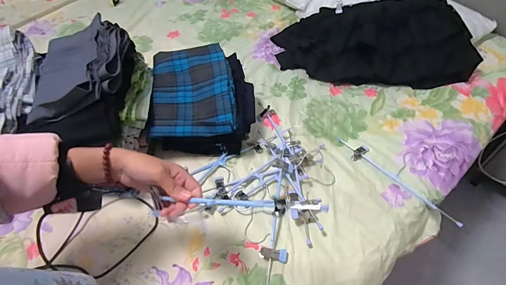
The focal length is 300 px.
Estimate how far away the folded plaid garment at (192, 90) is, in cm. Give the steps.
Endpoints: (193, 47), (192, 136)
Actual size ≈ 21.6 cm
Apparent size = √((193 - 192)² + (136 - 47)²) = 89 px
Depth = focal length · actual size / apparent size = 300 · 21.6 / 89 = 72.8 cm
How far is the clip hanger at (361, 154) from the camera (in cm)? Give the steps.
Endpoints: (352, 154), (463, 224)
Actual size ≈ 30.1 cm
Apparent size = √((463 - 352)² + (224 - 154)²) = 131 px
Depth = focal length · actual size / apparent size = 300 · 30.1 / 131 = 68.9 cm
